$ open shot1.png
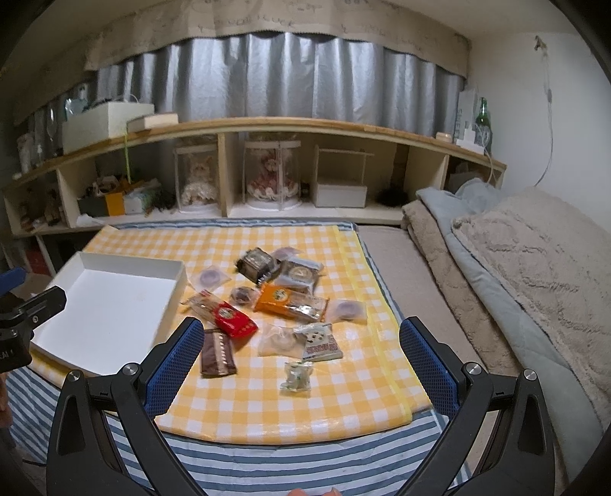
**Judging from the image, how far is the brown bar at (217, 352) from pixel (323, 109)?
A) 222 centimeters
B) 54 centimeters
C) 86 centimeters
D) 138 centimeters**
C) 86 centimeters

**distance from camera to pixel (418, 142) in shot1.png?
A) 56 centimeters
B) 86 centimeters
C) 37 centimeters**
A) 56 centimeters

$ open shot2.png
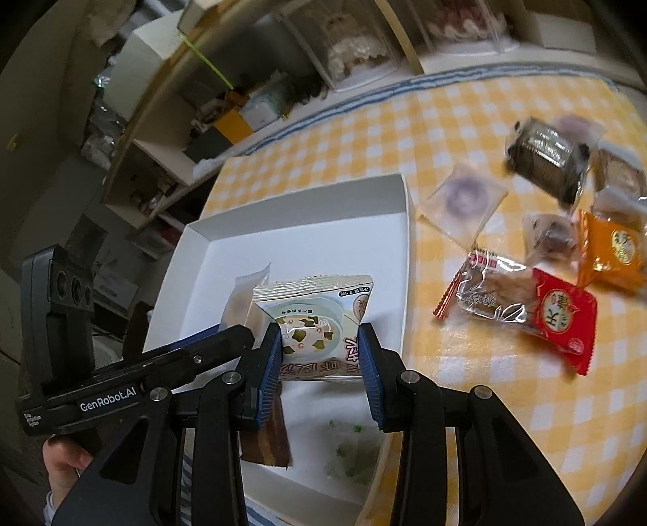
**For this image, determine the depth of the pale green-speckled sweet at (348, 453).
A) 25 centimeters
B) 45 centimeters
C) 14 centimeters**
C) 14 centimeters

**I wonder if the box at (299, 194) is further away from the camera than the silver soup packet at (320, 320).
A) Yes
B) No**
A) Yes

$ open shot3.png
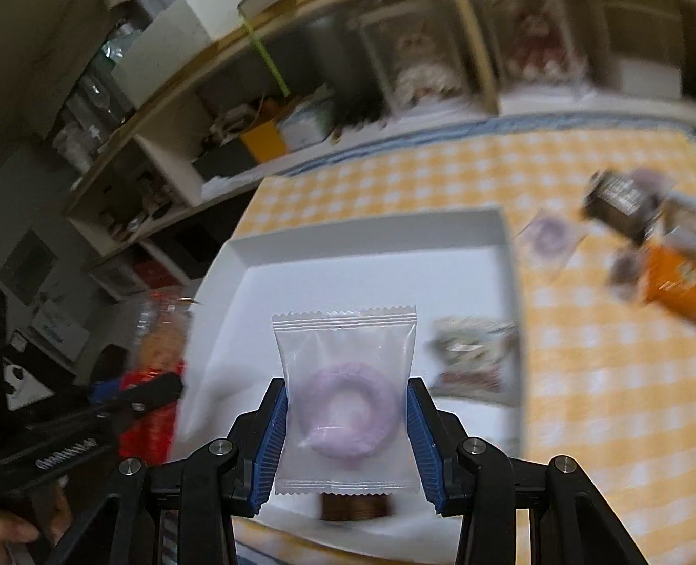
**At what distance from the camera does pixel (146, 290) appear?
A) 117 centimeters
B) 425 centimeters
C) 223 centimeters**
A) 117 centimeters

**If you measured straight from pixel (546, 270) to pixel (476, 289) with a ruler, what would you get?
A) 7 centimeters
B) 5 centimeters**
A) 7 centimeters

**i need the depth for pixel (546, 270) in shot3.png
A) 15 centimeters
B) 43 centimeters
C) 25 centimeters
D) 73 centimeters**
C) 25 centimeters

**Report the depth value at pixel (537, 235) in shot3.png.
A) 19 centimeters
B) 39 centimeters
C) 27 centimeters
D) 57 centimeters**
C) 27 centimeters

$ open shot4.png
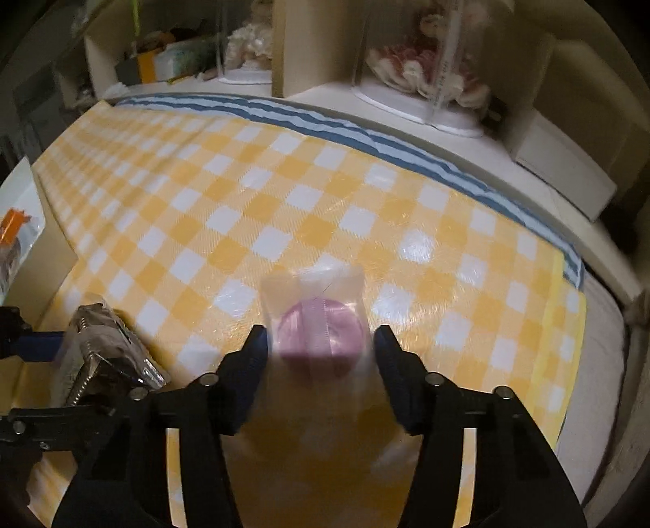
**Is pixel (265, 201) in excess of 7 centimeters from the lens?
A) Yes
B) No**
A) Yes

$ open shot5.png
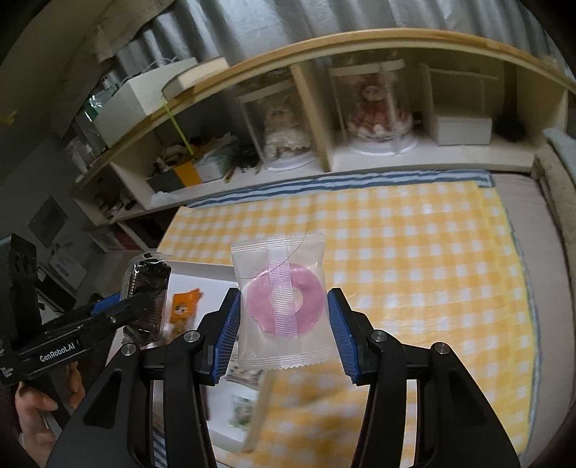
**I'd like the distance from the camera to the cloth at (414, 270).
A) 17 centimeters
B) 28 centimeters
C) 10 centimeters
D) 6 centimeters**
B) 28 centimeters

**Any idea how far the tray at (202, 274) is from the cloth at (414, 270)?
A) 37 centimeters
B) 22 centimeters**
A) 37 centimeters

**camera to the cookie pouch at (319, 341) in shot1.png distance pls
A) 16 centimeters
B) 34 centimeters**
B) 34 centimeters

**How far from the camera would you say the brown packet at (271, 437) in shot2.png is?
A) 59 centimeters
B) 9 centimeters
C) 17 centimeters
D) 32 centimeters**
C) 17 centimeters

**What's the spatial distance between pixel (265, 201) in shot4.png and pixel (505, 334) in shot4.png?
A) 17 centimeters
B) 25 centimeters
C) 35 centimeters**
A) 17 centimeters

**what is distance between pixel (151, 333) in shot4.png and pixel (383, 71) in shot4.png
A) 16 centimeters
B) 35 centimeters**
B) 35 centimeters

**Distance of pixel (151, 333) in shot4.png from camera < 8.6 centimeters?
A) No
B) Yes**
A) No

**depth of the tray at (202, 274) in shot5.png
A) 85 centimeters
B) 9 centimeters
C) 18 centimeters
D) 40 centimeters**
D) 40 centimeters

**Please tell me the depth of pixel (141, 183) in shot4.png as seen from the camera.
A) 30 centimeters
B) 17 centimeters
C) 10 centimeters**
B) 17 centimeters

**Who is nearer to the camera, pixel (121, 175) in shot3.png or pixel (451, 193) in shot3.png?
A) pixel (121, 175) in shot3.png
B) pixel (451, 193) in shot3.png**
B) pixel (451, 193) in shot3.png

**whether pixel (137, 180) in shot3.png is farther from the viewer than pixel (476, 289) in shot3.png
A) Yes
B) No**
A) Yes

